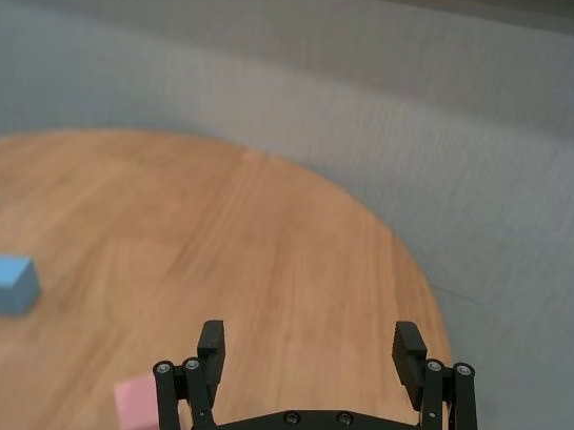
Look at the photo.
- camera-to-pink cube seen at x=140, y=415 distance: 0.21m.
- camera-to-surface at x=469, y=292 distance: 0.54m.
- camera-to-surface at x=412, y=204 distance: 0.52m.
